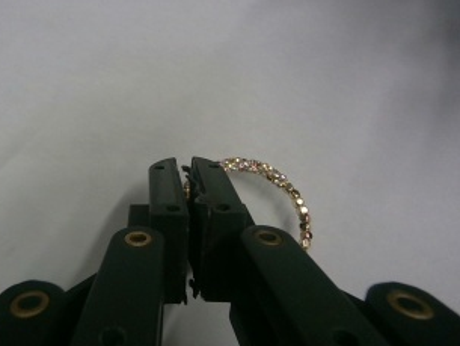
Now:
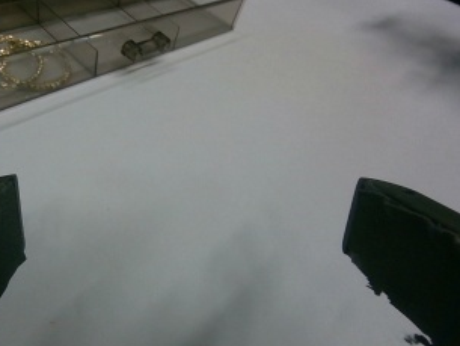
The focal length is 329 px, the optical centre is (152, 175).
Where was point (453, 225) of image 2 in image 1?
on the gripper
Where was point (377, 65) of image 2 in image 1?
[321, 105]
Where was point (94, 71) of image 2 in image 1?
out of view
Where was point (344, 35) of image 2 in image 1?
[246, 31]
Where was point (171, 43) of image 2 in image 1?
out of view
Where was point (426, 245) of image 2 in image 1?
on the gripper
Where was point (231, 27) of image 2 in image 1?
out of view
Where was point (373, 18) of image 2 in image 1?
out of view
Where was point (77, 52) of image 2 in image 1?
out of view
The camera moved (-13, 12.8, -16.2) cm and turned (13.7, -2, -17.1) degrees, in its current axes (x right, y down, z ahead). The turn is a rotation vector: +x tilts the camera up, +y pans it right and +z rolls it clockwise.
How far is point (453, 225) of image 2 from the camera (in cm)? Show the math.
In image 1: it moves with the camera, so can't triangulate
Depth ≈ 6.1 cm
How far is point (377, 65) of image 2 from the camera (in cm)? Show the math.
In image 1: (321, 105)
Lens distortion: small
Corrected for the turn = (321, 105) rotated by (-13.7, 2, 17.1) degrees = (337, 238)
Shift in y = 238 − 65 = 173 px
Pixels from centre = 238 − 175 = 63 px
Depth = (focal length × move down − pixels from centre × move ahead) ÷ shift = (329 × 12.8 − 63 × (-16.2)) ÷ 173 = (4211.2 − (-1020.6)) ÷ 173 = 5231.8 ÷ 173 = 30.2 cm
